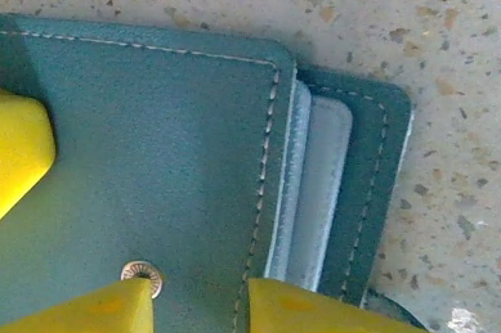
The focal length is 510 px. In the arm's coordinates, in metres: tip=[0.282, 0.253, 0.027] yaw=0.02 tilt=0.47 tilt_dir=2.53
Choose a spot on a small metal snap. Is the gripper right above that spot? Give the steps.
Small metal snap: at (137, 265)
Going straight down, the gripper lands at: (212, 279)
Offset right in the picture ≈ -0.018 m
Offset up in the picture ≈ 0.000 m
Picture right, in the arm's axes = (cos(yaw), sin(yaw)) = (cos(0.02), sin(0.02)) = (1.000, 0.020)
Picture up, in the arm's axes = (-sin(yaw), cos(yaw)) = (-0.020, 1.000)
Move = offset right × picture right + offset up × picture up = -0.018 × (1.000, 0.020) + 0.000 × (-0.020, 1.000) = (-0.018, 0.000) m
New position = tip + move = (0.282, 0.253) + (-0.018, 0.000) = (0.264, 0.253) m
Length of the move = √((-0.018)² + 0.000²) = 0.018 m
Lined up (within 0.02 m)? 0.018 < 0.02, so yes
